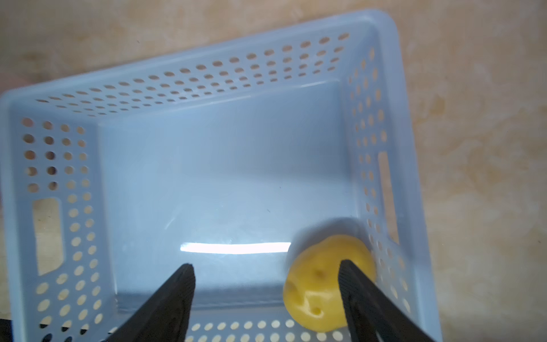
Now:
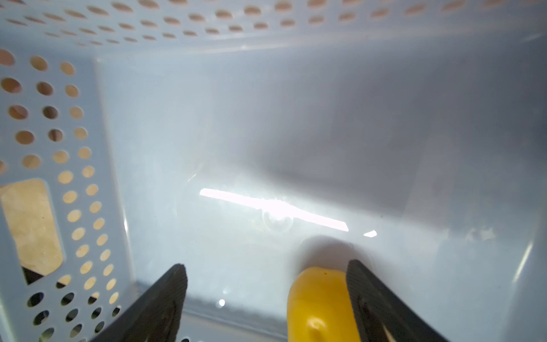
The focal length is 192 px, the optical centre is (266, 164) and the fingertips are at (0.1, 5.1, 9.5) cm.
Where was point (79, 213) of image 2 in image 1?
[78, 225]
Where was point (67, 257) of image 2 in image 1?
[66, 258]
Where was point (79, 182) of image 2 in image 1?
[81, 203]
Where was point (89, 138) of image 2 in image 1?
[89, 172]
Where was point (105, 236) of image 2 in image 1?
[95, 247]
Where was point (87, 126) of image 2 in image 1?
[89, 165]
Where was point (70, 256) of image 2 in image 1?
[69, 259]
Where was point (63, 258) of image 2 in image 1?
[63, 259]
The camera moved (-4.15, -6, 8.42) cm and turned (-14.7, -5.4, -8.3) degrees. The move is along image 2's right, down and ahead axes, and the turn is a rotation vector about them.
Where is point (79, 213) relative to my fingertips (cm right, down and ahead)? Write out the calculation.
Match in image 1: (78, 225)
Lens distortion: small
Without the rotation = (78, 225) rotated by (14.7, 5.4, 8.3) degrees = (112, 148)
Parallax in y = 148 - 213 = -65 px
Pixels from centre = 148 - 164 = -16 px
Depth = (focal length * move down - pixels from centre * move ahead) / parallax = (192 * (-6) - (-16) * 8.42) / (-65) = (-1152 - (-134.72)) / (-65) = -1017.28 / (-65) = 15.7 cm
Right of the camera ≈ -15.3 cm
Down from the camera ≈ 3.7 cm
Offset = (right, down, depth) - fingertips = (-15.3, 3.7, 15.7) - (0.1, 5.1, 9.5) = (-15.4, -1.4, 6.2) cm
Between the fingers? no
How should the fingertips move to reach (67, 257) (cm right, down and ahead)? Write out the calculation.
Match in image 1: (66, 258)
Lens distortion: small
Without the rotation = (66, 258) rotated by (14.7, 5.4, 8.3) degrees = (105, 174)
Parallax in y = 174 - 257 = -83 px
Pixels from centre = 174 - 164 = 10 px
Depth = (focal length * move down - pixels from centre * move ahead) / parallax = (192 * (-6) - 10 * 8.42) / (-83) = (-1152 - 84.2) / (-83) = -1236.2 / (-83) = 14.9 cm
Right of the camera ≈ -15.5 cm
Down from the camera ≈ 6.7 cm
Offset = (right, down, depth) - fingertips = (-15.5, 6.7, 14.9) - (0.1, 5.1, 9.5) = (-15.6, 1.6, 5.4) cm
Between the fingers? no
